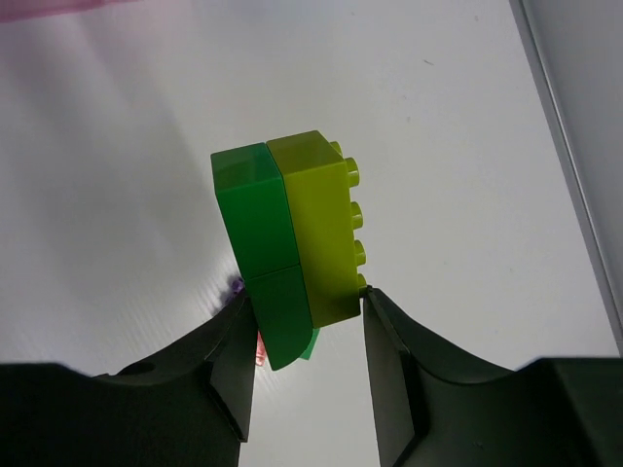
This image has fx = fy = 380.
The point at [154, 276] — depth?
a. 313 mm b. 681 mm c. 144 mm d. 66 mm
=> a. 313 mm
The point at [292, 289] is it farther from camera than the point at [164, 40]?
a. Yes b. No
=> b. No
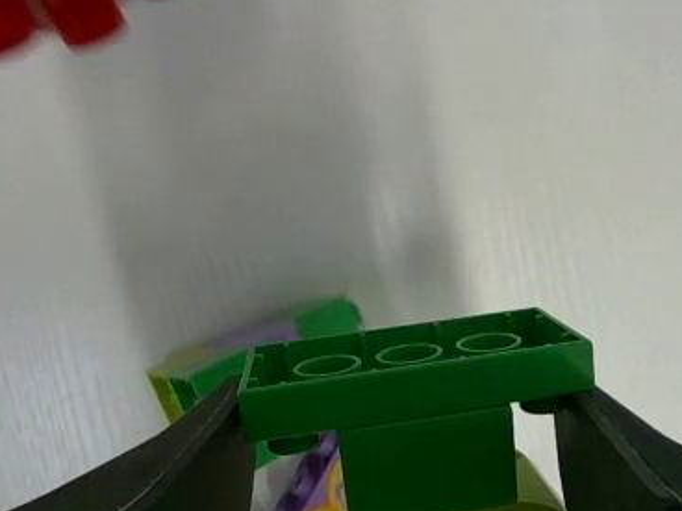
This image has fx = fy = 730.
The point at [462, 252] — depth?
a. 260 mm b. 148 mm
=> a. 260 mm
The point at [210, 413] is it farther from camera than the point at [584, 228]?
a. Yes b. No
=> b. No
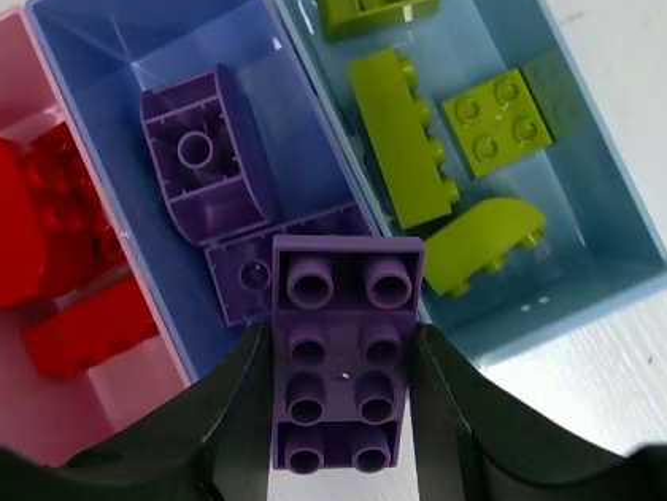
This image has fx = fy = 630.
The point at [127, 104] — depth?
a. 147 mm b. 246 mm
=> b. 246 mm
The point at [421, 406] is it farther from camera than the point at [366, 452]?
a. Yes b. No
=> b. No
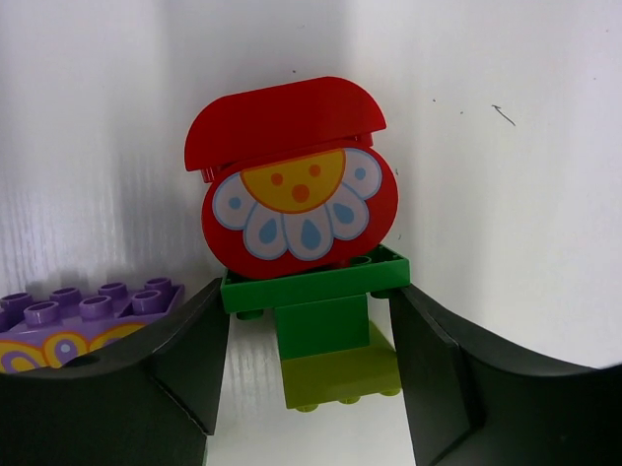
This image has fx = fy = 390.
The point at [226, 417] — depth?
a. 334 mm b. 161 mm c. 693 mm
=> b. 161 mm
